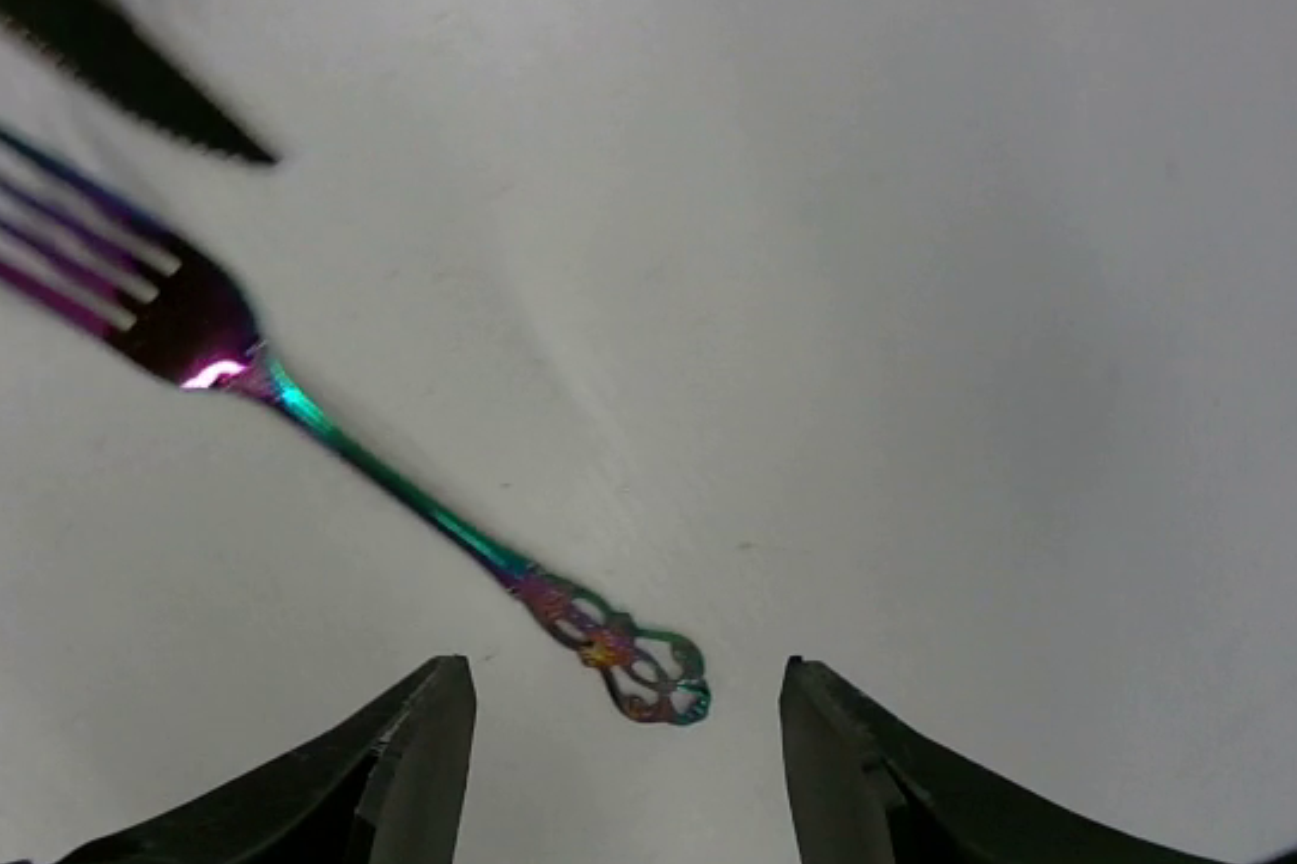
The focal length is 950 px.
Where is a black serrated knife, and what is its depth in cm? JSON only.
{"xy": [72, 25], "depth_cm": 16.1}
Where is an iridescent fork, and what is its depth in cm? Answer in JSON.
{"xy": [128, 281], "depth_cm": 17.9}
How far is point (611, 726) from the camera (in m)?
0.243
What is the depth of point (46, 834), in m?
0.212
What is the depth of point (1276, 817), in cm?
33.2
